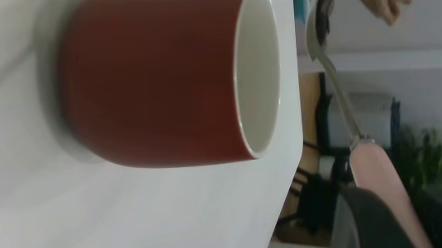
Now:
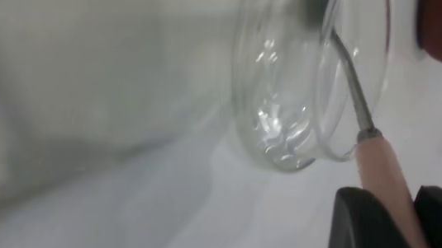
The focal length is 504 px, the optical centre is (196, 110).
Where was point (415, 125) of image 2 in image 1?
[147, 208]
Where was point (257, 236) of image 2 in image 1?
out of view
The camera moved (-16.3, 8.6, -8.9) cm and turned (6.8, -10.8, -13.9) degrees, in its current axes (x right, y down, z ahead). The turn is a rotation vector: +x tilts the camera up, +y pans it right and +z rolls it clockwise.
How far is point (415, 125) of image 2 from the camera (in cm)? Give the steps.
In image 1: (147, 208)
Lens distortion: small
Corrected for the turn = (147, 208) rotated by (-6.8, 10.8, 13.9) degrees = (211, 267)
Shift in x = 211 - 415 = -204 px
Pixels from centre = 211 - 196 = 15 px
Depth = (focal length * move right - pixels from centre * move ahead) / shift = (504 * (-16.3) - 15 * (-8.9)) / (-204) = (-8215.2 - (-133.5)) / (-204) = -8081.7 / (-204) = 39.6 cm
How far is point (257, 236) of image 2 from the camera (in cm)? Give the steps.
In image 1: out of view, so can't triangulate
Depth by eye ≈ 20.7 cm
